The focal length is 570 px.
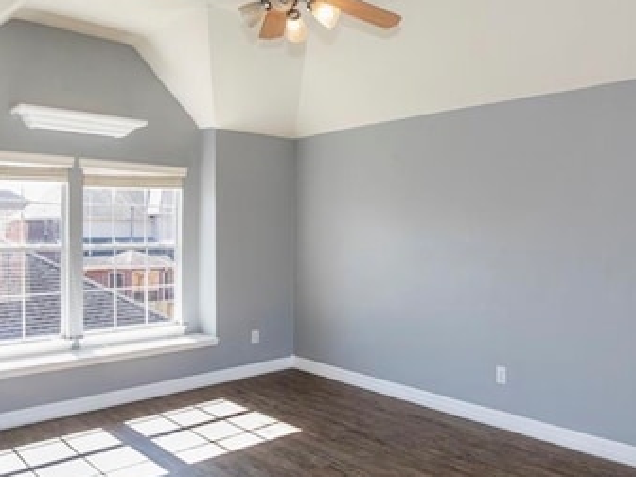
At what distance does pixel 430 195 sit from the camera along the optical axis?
4.62 meters

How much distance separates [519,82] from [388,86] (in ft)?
3.68

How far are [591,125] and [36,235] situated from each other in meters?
4.25

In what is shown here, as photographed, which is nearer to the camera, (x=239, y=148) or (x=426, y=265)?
(x=426, y=265)

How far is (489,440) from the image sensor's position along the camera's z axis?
12.8 feet

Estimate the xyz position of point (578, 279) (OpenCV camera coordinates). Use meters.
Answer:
(1.76, 0.27, 3.67)

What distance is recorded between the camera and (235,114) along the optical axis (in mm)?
5233

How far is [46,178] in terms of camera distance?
15.4 ft

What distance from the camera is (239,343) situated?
5.56 meters

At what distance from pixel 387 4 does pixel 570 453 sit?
3254 mm

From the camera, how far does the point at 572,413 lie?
3714 mm

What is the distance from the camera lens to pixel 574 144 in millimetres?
3676

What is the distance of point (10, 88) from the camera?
14.7ft

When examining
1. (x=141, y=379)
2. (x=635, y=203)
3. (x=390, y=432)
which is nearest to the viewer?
(x=635, y=203)

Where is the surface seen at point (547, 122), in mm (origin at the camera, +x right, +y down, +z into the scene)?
(1619, -816, 3814)

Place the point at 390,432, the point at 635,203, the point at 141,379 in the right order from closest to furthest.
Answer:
1. the point at 635,203
2. the point at 390,432
3. the point at 141,379

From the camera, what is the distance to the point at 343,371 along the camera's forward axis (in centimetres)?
543

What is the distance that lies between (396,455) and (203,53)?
329 centimetres

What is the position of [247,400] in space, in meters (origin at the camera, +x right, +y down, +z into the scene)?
(-0.57, 1.36, 4.89)

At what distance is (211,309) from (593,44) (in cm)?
390

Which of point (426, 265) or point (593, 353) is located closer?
point (593, 353)

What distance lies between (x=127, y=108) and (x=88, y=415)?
2516mm

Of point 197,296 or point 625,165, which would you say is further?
point 197,296
